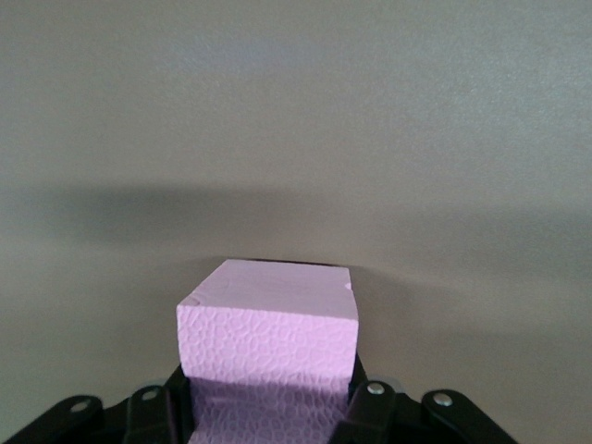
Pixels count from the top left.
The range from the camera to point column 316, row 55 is 161 millimeters.
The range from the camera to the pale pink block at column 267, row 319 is 117 millimeters.
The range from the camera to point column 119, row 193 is 182 millimeters.
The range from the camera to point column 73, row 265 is 194 millimeters.
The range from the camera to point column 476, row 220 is 170 millimeters.
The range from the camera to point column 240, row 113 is 169 millimeters.
